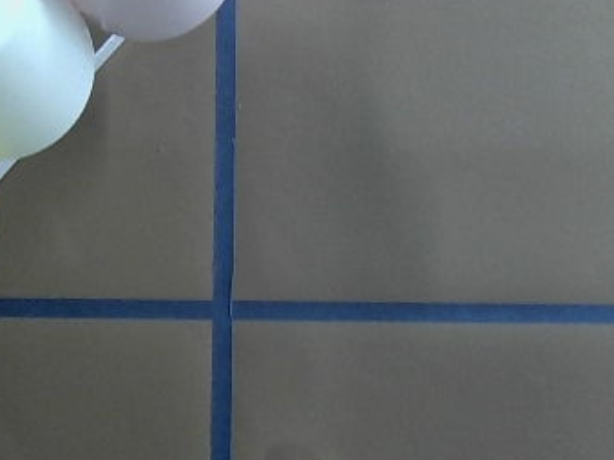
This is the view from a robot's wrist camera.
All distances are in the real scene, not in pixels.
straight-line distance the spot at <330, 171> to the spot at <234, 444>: 14 cm
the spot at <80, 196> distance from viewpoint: 40 cm
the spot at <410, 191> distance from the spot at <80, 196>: 16 cm
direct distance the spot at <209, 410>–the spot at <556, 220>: 19 cm
